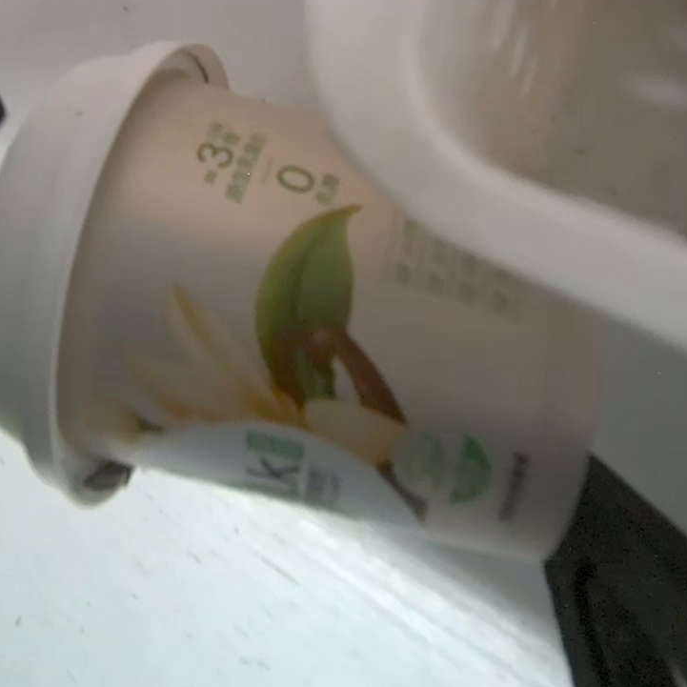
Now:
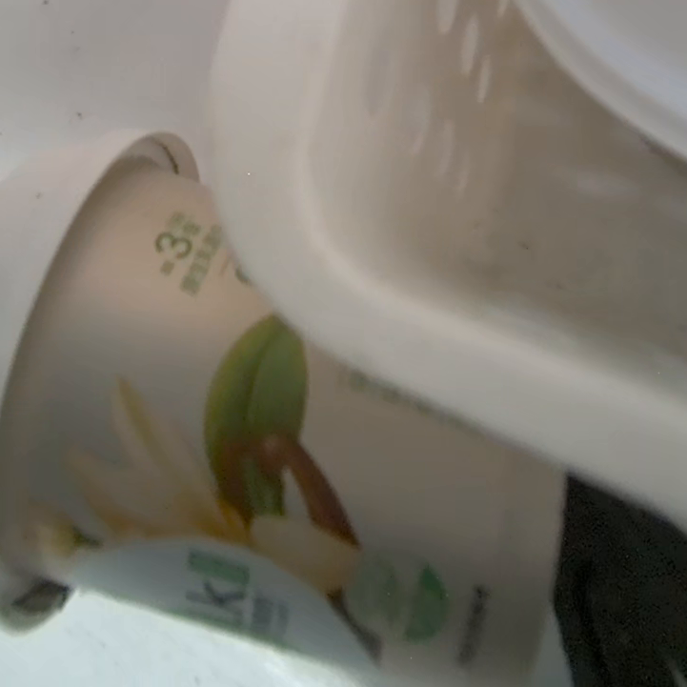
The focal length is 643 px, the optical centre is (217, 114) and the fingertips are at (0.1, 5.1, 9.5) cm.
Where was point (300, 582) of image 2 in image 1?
[351, 456]
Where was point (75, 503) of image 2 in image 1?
[137, 395]
